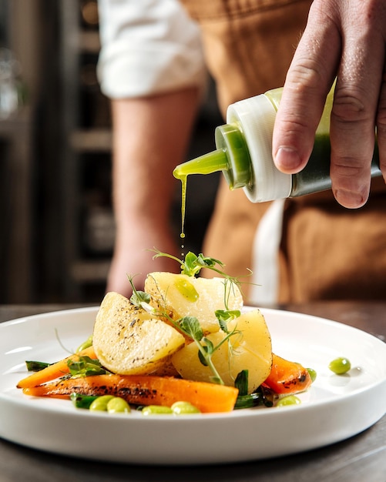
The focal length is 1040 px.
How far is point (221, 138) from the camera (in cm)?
58.0
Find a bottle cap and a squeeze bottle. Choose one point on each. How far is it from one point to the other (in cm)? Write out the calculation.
Bottle cap: at (260, 148), depth ≈ 55.7 cm
Squeeze bottle: at (256, 152), depth ≈ 55.7 cm
Difference across the image ≈ 0.3 cm
Depth difference = 55.7 - 55.7 = 0.0 cm
Total distance = √(difference across the image² + depth difference²) = √(0.3² + 0.0²) = 0.3 cm
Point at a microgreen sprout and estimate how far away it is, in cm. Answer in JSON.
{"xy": [204, 342], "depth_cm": 52.5}
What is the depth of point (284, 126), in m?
0.54
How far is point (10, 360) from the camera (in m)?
0.60
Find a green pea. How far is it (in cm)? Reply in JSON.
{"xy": [156, 410], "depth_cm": 50.0}
